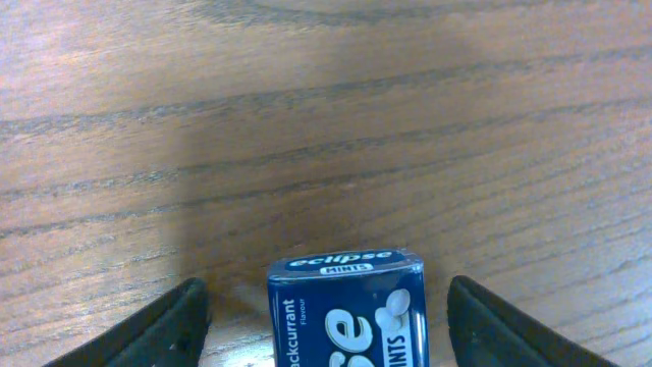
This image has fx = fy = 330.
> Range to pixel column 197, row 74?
0.102 meters.
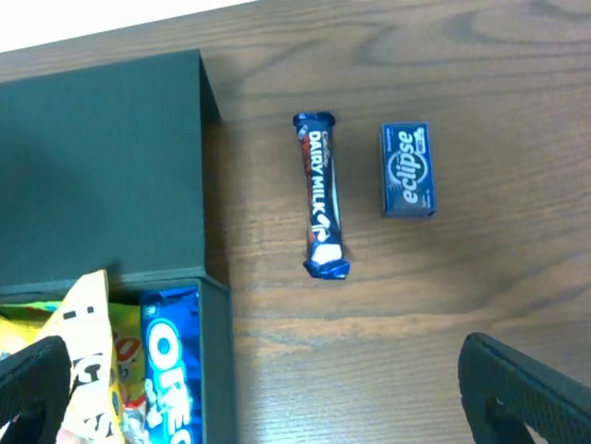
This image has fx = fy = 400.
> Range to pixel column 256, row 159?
0.365 meters.
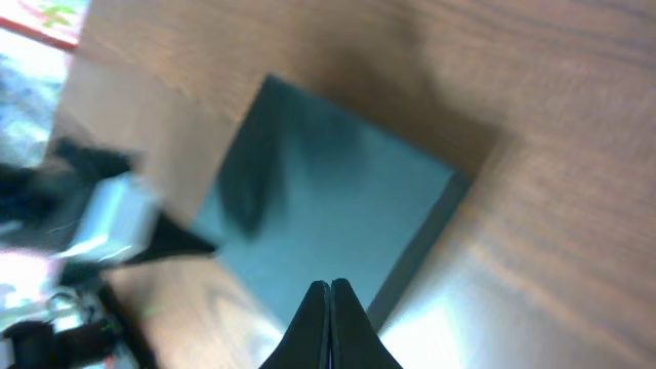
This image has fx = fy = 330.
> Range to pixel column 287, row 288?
0.284 meters.
